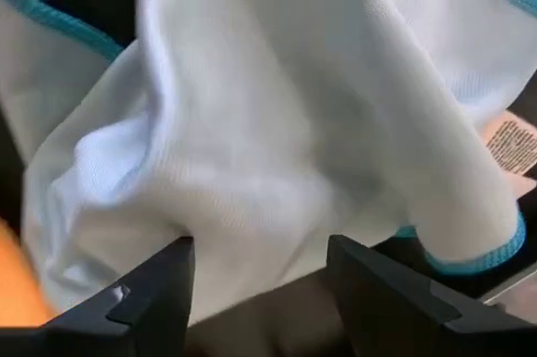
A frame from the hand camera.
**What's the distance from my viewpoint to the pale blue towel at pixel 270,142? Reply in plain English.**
Somewhere near 120 millimeters.

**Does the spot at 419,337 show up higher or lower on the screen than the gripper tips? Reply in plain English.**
The spot at 419,337 is lower in the photo.

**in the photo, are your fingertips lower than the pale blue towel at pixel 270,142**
Yes.

